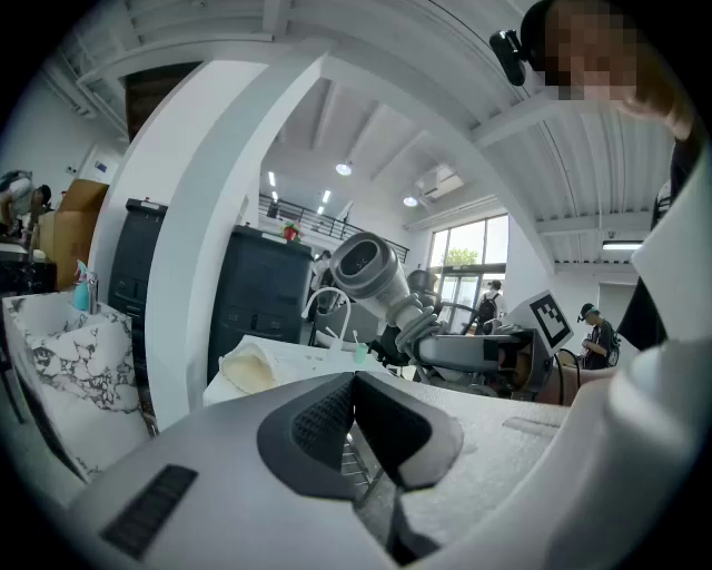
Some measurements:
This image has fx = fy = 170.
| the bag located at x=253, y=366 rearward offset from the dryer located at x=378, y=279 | 0.28 m |
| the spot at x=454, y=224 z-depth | 5.82 m |
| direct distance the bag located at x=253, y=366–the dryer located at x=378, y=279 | 0.52 m |
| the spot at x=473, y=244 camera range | 4.97 m |
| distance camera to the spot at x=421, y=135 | 3.39 m |
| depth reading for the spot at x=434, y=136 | 3.33 m |
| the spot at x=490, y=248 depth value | 4.35 m |
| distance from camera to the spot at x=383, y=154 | 4.55 m |
